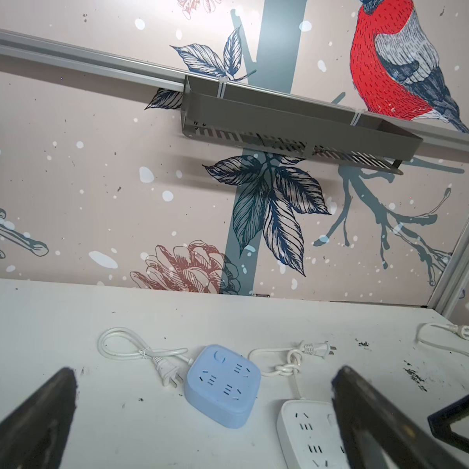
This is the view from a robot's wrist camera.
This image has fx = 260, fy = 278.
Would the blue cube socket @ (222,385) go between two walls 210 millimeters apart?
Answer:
Yes
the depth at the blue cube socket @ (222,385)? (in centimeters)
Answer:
37.2 centimeters
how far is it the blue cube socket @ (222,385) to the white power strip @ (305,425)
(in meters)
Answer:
0.114 meters
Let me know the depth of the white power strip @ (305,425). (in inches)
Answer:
13.3 inches
